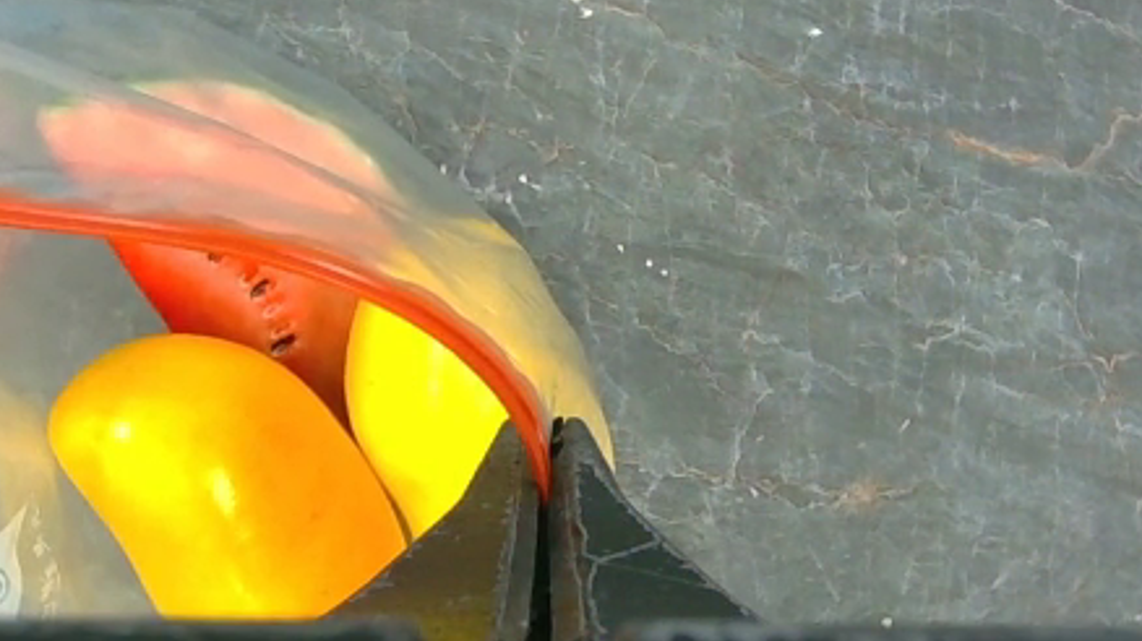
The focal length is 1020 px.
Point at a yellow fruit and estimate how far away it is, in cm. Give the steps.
Location: (241, 506)
Endpoints: (121, 546), (328, 409)
Apparent size = √((328 − 121)² + (546 − 409)²) = 248 px
Physical size ≈ 6.2 cm
Depth = focal length × physical size ÷ apparent size = 1020 × 6.2 ÷ 248 = 25.5 cm
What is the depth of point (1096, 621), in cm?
46.4
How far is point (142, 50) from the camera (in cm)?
34.8
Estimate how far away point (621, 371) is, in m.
0.400
